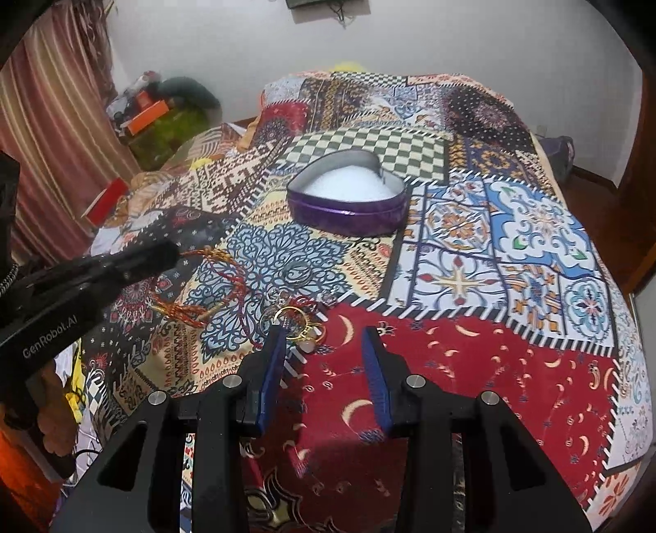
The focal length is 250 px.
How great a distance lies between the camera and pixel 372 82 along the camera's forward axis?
0.621 m

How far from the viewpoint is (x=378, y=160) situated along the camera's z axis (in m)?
0.227

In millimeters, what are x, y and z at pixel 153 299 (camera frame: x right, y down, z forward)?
(-165, 29, 212)

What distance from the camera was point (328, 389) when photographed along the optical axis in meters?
0.110

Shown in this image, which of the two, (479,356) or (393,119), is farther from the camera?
(393,119)

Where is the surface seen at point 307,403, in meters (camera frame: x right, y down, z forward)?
(-0.005, 0.060, 0.104)

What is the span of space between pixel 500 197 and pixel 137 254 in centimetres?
31.1

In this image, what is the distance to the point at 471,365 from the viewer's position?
10.4 centimetres

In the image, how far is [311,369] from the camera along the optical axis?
12.4 centimetres

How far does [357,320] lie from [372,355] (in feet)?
0.167

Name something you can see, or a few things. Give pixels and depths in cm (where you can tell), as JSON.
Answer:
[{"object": "striped curtain", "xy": [49, 107]}, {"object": "patchwork bedspread", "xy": [513, 254], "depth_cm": 17.1}, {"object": "silver ring", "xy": [298, 272]}]

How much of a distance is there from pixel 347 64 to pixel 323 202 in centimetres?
140.0

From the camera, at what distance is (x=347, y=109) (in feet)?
1.713

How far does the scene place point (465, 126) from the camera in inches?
18.16

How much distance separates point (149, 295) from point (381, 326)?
22.3 centimetres

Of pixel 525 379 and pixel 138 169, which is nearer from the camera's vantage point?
pixel 525 379

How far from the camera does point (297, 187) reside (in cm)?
21.6

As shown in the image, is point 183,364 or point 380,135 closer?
point 183,364
